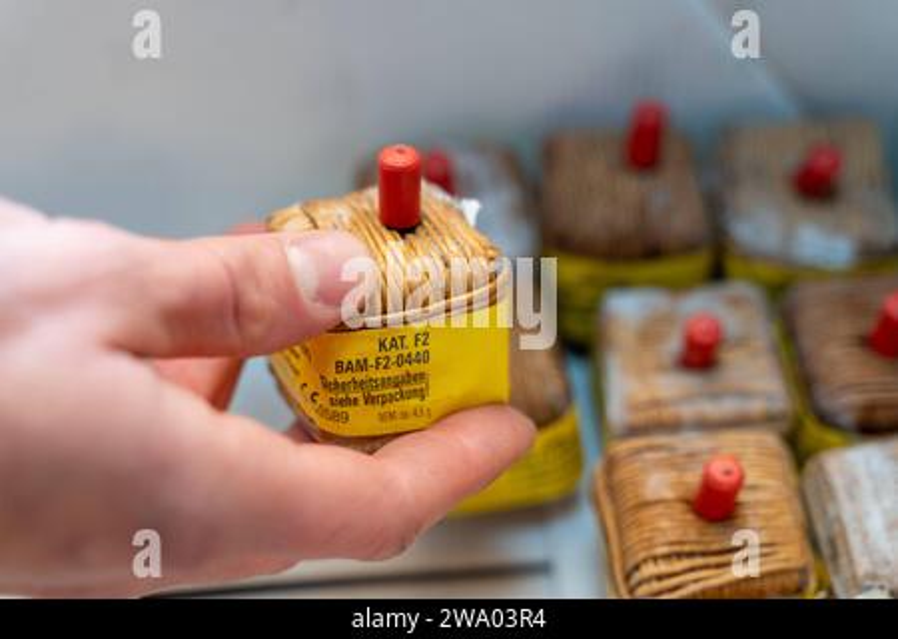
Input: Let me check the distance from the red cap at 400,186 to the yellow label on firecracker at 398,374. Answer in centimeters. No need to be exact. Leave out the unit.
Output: 4
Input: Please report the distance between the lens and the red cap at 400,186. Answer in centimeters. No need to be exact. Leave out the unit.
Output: 37
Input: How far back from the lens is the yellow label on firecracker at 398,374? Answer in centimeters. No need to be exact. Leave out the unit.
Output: 38
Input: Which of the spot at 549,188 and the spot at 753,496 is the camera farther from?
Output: spot at 549,188
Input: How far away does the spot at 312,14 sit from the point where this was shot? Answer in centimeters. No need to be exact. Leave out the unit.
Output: 47
